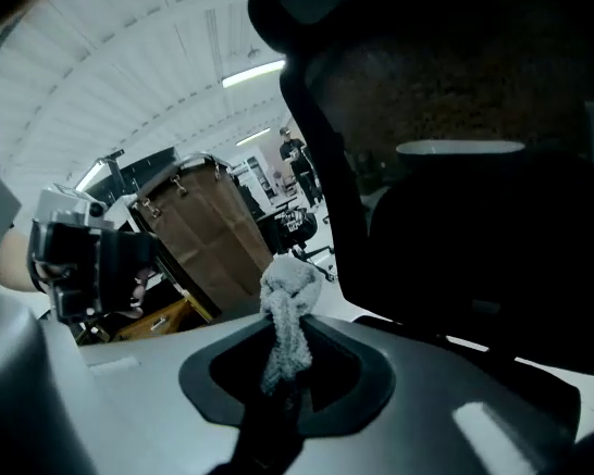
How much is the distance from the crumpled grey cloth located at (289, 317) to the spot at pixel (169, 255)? 1.9 feet
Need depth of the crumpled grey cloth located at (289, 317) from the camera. 0.3 feet
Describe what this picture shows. A wide-angle view of a workshop-like room shows a crumpled grey cloth at a dark gripper in the foreground, a black office chair on the right, brown fabric hanging from a frame on the left, and a person standing in the background.
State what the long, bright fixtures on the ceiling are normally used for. Lighting the room
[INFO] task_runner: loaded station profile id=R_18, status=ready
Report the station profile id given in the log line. The station profile id is R_18.
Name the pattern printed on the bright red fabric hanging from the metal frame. The fabric hanging from the metal frame is brown, not bright red, and it looks plain.
